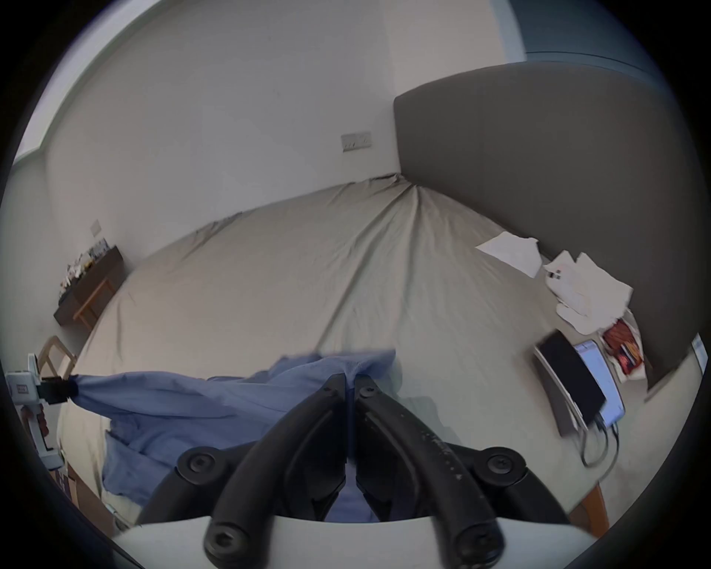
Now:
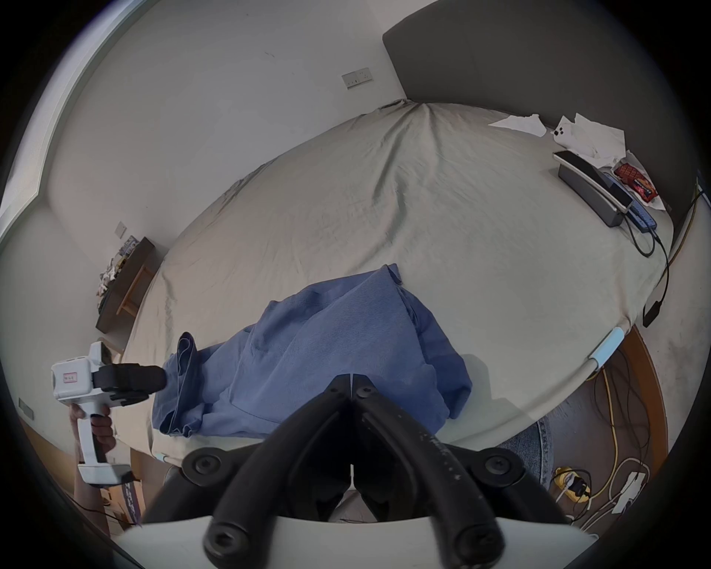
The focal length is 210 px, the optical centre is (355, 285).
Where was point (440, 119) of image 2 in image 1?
[425, 224]
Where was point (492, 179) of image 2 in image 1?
[449, 368]
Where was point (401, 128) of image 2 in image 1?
[379, 229]
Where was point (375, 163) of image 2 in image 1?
[331, 288]
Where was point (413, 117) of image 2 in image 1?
[397, 210]
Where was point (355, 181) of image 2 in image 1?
[302, 312]
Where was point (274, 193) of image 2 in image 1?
[229, 274]
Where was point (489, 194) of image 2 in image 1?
[436, 397]
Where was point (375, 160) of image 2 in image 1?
[333, 281]
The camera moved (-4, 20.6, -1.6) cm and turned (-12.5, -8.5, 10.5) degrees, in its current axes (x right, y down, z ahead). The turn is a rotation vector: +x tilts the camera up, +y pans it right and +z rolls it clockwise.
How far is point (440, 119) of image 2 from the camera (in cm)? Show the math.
Same point in image 1: (425, 224)
Lens distortion: too large to triangulate
Estimated depth ≈ 52.9 cm
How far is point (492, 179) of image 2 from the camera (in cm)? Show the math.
Same point in image 1: (449, 368)
Lens distortion: too large to triangulate
Estimated depth ≈ 27.2 cm
